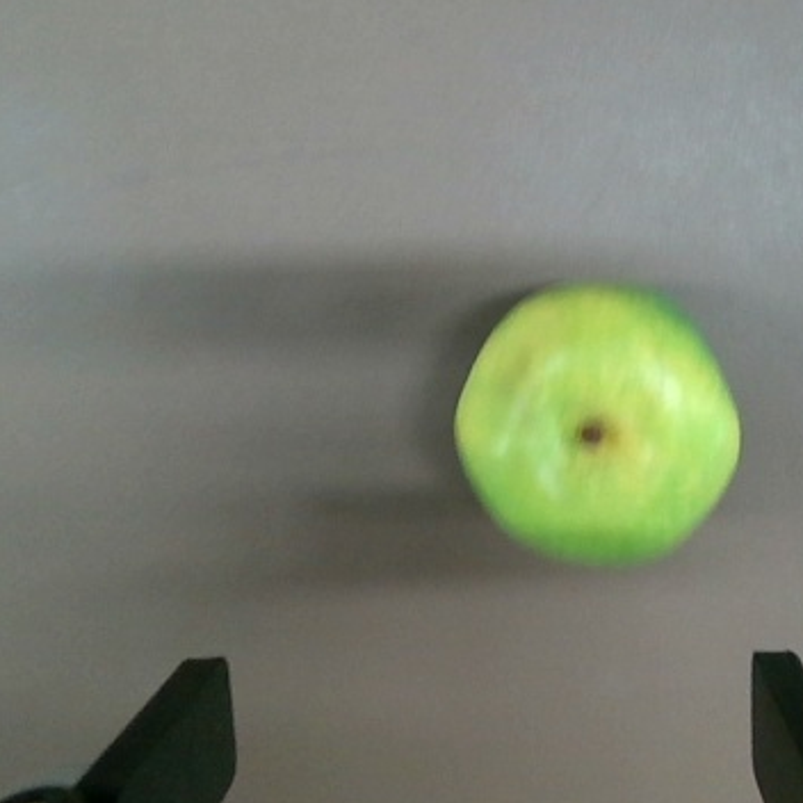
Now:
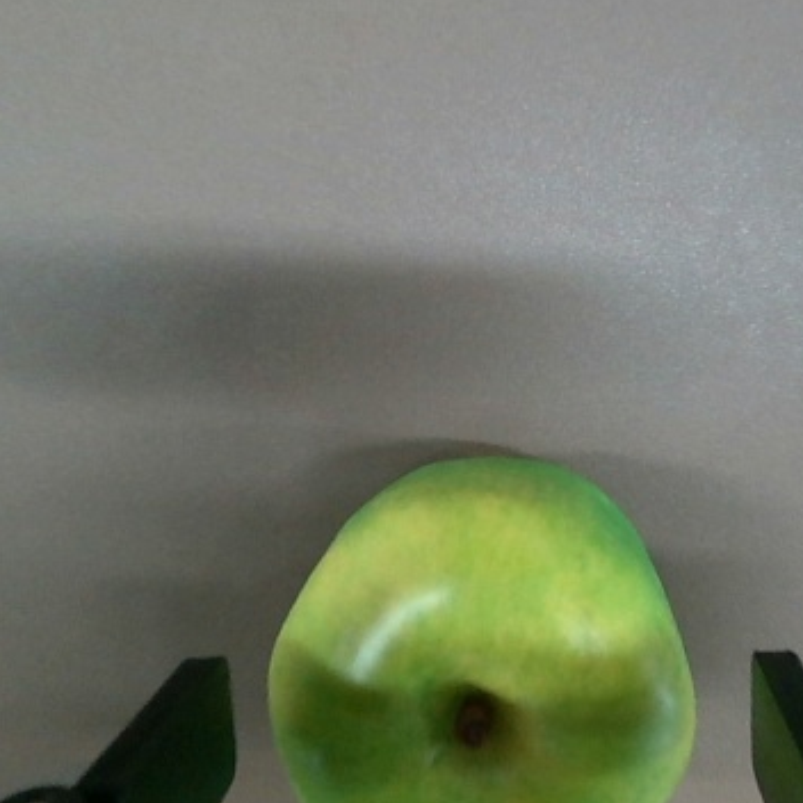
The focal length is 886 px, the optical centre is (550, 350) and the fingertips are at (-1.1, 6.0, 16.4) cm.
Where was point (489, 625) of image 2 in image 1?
[596, 367]
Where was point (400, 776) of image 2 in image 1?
[551, 464]
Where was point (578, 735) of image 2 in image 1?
[659, 435]
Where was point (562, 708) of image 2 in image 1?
[647, 417]
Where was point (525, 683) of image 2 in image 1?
[623, 402]
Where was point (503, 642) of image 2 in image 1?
[606, 377]
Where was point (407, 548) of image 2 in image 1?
[540, 323]
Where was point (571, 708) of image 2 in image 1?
[653, 417]
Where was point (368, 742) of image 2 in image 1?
[529, 444]
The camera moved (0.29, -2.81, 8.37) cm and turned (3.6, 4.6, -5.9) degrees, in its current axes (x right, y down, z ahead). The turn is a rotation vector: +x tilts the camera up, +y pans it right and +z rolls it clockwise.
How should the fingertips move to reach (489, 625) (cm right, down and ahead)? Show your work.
Match in image 1: (596, 367)
Lens distortion: small
Without the rotation = (596, 367) rotated by (-3.6, -4.6, 5.9) degrees = (520, 424)
Shift in y = 424 - 625 = -201 px
Pixels from centre = 424 - 350 = 74 px
Depth = (focal length * move down - pixels from centre * move ahead) / shift = (886 * (-2.81) - 74 * 8.37) / (-201) = (-2489.66 - 619.38) / (-201) = -3109.04 / (-201) = 15.5 cm
Right of the camera = (x - centre x) * depth / focal length = (489 - 550) * 15.5 / 886 = -1.1 cm
Down from the camera = (y - centre y) * depth / focal length = (625 - 350) * 15.5 / 886 = 4.8 cm
From the fingertips = (right, down, depth) - fingertips = (-1.1, 4.8, 15.5) - (-1.1, 6.0, 16.4) = (0.0, -1.2, -0.9) cm
Between the fingers? maybe
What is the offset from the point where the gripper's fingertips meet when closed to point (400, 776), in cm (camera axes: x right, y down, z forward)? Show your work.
Match in image 1: (551, 464)
Lens distortion: small
Without the rotation = (551, 464) rotated by (-3.6, -4.6, 5.9) degrees = (465, 517)
Shift in y = 517 - 776 = -259 px
Pixels from centre = 517 - 350 = 167 px
Depth = (focal length * move down - pixels from centre * move ahead) / shift = (886 * (-2.81) - 167 * 8.37) / (-259) = (-2489.66 - 1397.79) / (-259) = -3887.45 / (-259) = 15.0 cm
Right of the camera = (x - centre x) * depth / focal length = (400 - 550) * 15.0 / 886 = -2.5 cm
Down from the camera = (y - centre y) * depth / focal length = (776 - 350) * 15.0 / 886 = 7.2 cm
From the fingertips = (right, down, depth) - fingertips = (-2.5, 7.2, 15.0) - (-1.1, 6.0, 16.4) = (-1.4, 1.2, -1.4) cm
Between the fingers? maybe
